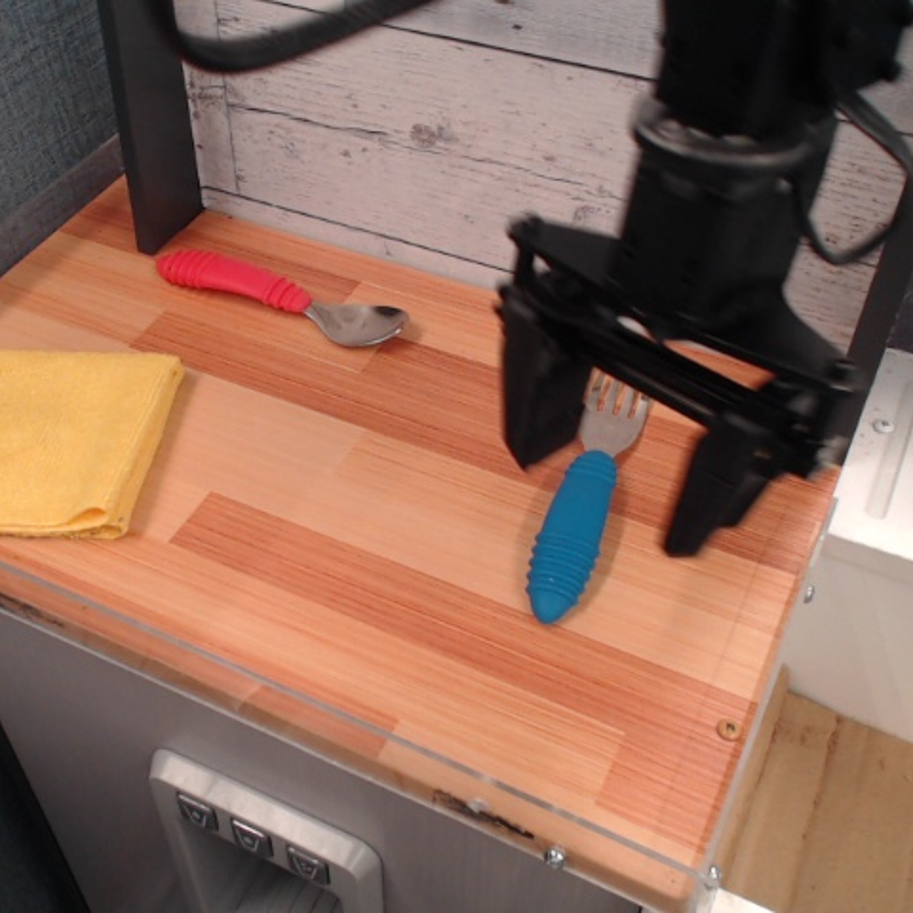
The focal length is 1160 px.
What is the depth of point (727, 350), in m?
0.278
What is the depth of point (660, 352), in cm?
30.6
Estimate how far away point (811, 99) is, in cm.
24.6
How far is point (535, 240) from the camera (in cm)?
31.0
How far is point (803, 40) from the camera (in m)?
0.239
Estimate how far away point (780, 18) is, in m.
0.232
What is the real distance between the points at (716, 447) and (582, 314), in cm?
5.5
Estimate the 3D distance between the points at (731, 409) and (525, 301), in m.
0.062
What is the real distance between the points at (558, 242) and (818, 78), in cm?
8.6
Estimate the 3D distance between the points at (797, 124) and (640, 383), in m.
0.077
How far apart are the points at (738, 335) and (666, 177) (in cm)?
4.3
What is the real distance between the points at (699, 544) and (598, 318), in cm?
6.7
